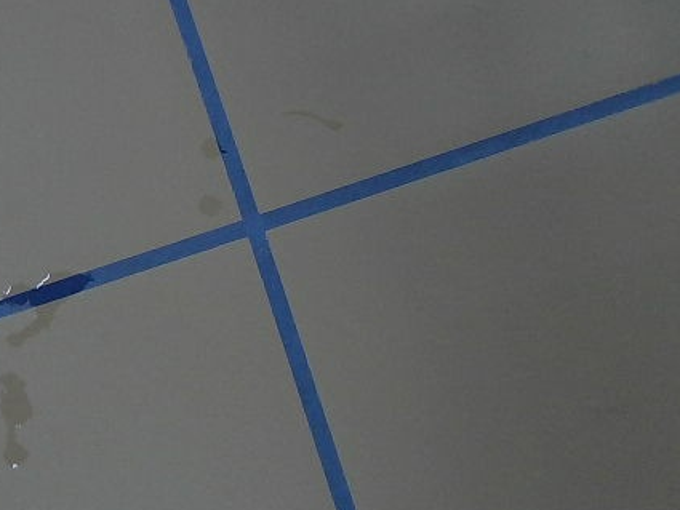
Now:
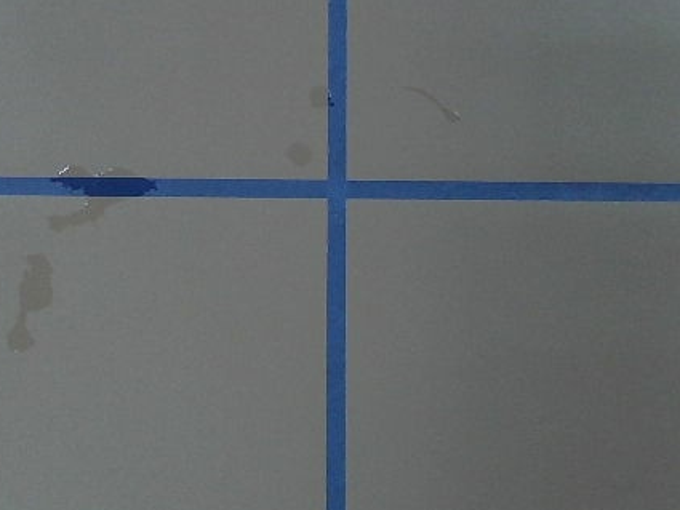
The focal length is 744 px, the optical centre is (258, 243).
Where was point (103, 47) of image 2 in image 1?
[6, 170]
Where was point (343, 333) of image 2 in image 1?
[302, 353]
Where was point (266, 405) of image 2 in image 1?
[254, 441]
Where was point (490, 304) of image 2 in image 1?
[426, 282]
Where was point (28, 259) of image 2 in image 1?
[0, 381]
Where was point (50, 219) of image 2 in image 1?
[8, 339]
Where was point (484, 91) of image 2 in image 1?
[355, 93]
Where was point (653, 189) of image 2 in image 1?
[538, 127]
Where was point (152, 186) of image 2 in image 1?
[89, 278]
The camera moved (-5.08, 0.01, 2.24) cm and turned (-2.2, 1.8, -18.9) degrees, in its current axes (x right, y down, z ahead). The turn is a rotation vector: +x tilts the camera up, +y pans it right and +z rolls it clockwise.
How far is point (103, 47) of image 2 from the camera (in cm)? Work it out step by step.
Match in image 1: (6, 170)
Lens distortion: small
With the camera's turn undone = (6, 170) rotated by (2.2, -1.8, 18.9) degrees = (21, 58)
Parallax in x = 21 - 103 = -82 px
Pixels from centre = 21 - 258 = -237 px
Depth = (focal length * move right - pixels from centre * move ahead) / parallax = (744 * (-5.08) - (-237) * 2.24) / (-82) = (-3779.52 - (-530.88)) / (-82) = -3248.64 / (-82) = 39.6 cm
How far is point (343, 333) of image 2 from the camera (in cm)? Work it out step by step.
Match in image 1: (302, 353)
Lens distortion: small
With the camera's turn undone = (302, 353) rotated by (2.2, -1.8, 18.9) degrees = (246, 329)
Parallax in x = 246 - 343 = -97 px
Pixels from centre = 246 - 258 = -12 px
Depth = (focal length * move right - pixels from centre * move ahead) / parallax = (744 * (-5.08) - (-12) * 2.24) / (-97) = (-3779.52 - (-26.88)) / (-97) = -3752.64 / (-97) = 38.7 cm
